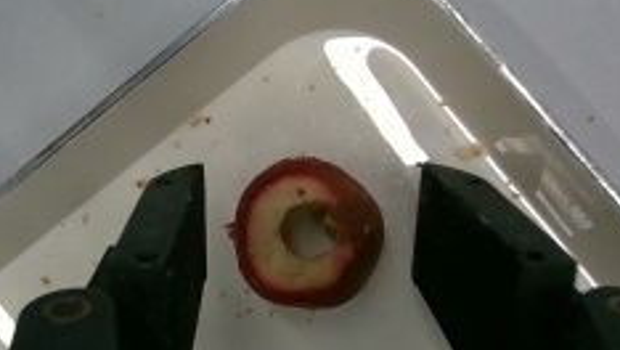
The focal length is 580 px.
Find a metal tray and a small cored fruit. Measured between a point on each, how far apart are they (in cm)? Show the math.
Metal tray: pixel (335, 70), depth ≈ 12.5 cm
Small cored fruit: pixel (306, 234), depth ≈ 10.9 cm
Offset in the image plane ≈ 3.5 cm
Depth offset = 12.5 - 10.9 = 1.6 cm
Straight-line distance = sqrt(offset in the image plane^2 + depth offset^2) = sqrt(3.5^2 + 1.6^2) = 3.8 cm
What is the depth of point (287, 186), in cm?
10.7
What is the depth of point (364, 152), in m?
0.12
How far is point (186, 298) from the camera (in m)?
0.08
